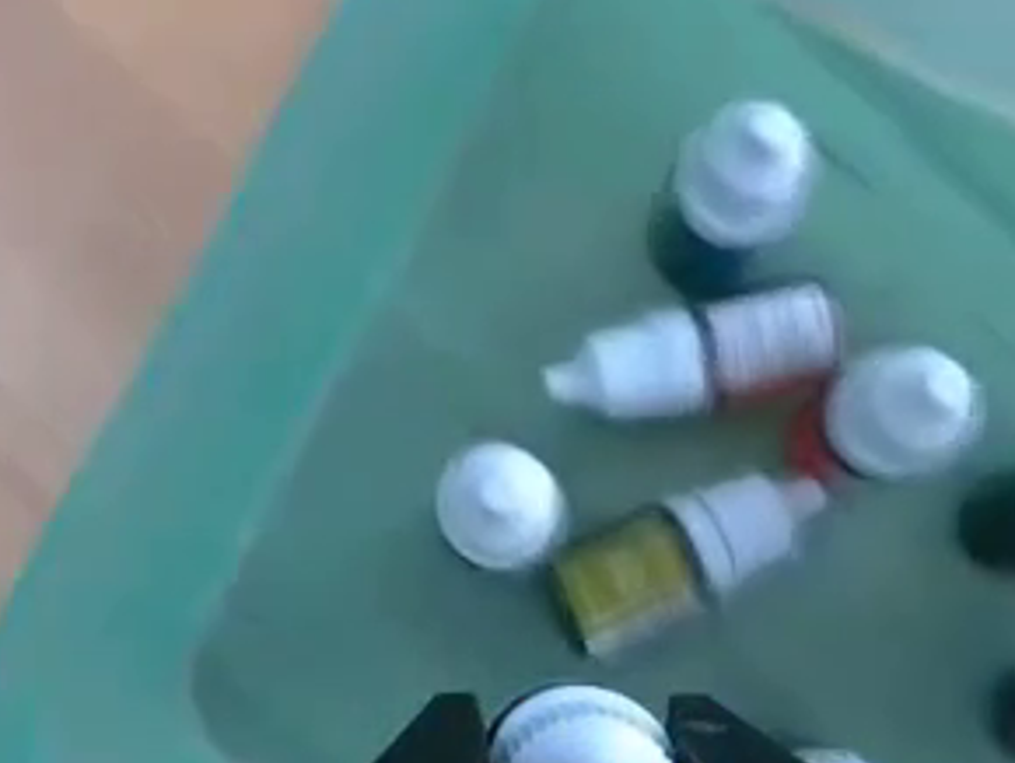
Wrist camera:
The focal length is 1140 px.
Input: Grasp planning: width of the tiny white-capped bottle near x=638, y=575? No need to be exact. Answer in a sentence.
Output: For the tiny white-capped bottle near x=638, y=575, the width is 18 millimeters.
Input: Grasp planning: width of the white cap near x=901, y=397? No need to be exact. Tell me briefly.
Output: For the white cap near x=901, y=397, the width is 22 millimeters.
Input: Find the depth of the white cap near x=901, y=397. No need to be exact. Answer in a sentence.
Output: From the viewpoint of this photo, the white cap near x=901, y=397 is 165 millimeters away.
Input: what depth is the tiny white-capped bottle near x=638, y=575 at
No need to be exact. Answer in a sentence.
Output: Measured from the camera, the tiny white-capped bottle near x=638, y=575 is 187 millimeters away.
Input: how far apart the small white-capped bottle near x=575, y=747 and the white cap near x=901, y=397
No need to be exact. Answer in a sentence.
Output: The small white-capped bottle near x=575, y=747 and the white cap near x=901, y=397 are 100 millimeters apart.
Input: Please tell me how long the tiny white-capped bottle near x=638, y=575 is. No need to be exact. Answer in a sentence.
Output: In the real world, the longest dimension of the tiny white-capped bottle near x=638, y=575 is about 50 millimeters.
